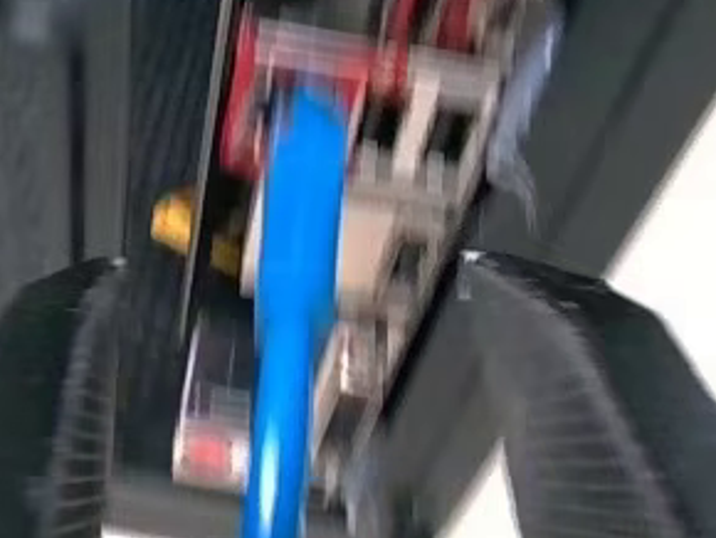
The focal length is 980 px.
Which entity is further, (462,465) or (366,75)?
(462,465)

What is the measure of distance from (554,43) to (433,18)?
0.052 feet

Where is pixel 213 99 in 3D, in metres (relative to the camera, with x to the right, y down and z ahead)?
(-0.020, -0.023, 0.132)

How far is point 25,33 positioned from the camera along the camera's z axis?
122 mm

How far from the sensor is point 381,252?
0.500 feet

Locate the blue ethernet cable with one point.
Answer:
(275, 423)

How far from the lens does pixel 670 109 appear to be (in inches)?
5.39

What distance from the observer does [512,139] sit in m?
0.138

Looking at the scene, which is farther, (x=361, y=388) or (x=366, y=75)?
(x=361, y=388)

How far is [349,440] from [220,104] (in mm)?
77

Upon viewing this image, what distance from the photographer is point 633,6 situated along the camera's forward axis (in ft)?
0.405

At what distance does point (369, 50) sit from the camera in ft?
0.417

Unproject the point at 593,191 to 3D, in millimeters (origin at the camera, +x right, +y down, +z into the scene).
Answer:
(33, -12, 147)

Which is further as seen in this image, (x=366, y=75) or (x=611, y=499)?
(x=366, y=75)

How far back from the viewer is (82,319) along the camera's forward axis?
3.08 inches

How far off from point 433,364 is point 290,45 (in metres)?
0.068

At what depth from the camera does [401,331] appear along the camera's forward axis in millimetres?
166

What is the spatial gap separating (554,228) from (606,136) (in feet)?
0.059
